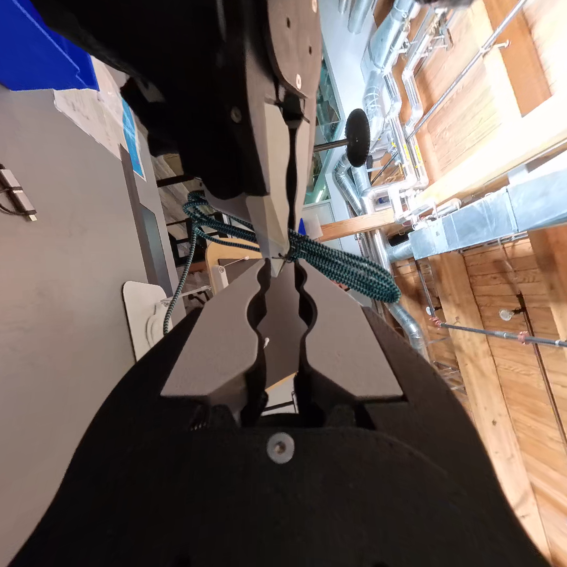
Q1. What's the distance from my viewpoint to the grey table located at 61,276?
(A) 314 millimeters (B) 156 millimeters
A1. A

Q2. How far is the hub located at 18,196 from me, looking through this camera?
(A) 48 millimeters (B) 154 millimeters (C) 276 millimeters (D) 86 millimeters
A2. C

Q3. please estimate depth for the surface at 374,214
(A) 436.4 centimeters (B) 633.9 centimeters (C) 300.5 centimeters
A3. C

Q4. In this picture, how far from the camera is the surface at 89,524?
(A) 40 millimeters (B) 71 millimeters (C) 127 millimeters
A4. A

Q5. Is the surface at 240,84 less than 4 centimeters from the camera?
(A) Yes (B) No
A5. B

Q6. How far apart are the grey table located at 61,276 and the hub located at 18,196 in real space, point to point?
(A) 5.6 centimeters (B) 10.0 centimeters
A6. B

